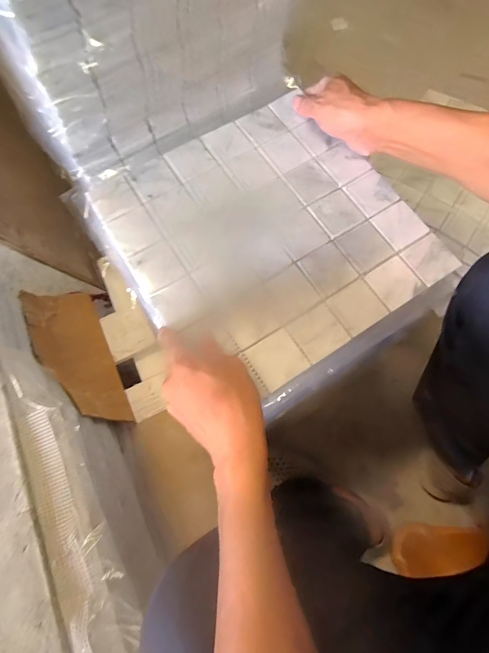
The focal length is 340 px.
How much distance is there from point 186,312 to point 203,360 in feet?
0.279

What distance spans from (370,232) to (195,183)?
0.669ft

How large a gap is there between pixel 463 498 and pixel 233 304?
563 millimetres

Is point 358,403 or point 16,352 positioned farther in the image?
point 358,403

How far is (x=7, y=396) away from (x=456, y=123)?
0.532m

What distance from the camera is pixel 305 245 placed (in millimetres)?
366

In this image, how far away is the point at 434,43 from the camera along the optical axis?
3.784 feet

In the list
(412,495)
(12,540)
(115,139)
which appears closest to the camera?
(12,540)

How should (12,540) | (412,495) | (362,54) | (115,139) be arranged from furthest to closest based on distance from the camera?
(362,54)
(412,495)
(115,139)
(12,540)

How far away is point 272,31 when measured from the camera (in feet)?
1.321

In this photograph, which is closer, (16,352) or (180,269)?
(180,269)

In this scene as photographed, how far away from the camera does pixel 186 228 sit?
0.371 metres

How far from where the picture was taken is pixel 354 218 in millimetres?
377

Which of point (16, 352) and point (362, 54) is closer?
point (16, 352)

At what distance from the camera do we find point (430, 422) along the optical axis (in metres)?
0.560

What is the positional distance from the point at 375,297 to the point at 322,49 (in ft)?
3.132

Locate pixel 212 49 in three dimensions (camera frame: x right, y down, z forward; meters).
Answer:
(-0.036, -0.310, 0.379)

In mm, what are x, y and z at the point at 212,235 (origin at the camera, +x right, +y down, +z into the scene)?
(-35, -99, 370)

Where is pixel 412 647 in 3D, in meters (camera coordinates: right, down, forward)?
(0.135, 0.256, 0.271)

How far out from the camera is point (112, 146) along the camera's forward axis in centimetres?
40.2

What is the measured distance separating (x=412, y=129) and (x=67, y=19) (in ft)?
1.049

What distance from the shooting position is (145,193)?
38.1 cm

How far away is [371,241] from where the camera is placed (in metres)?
0.369
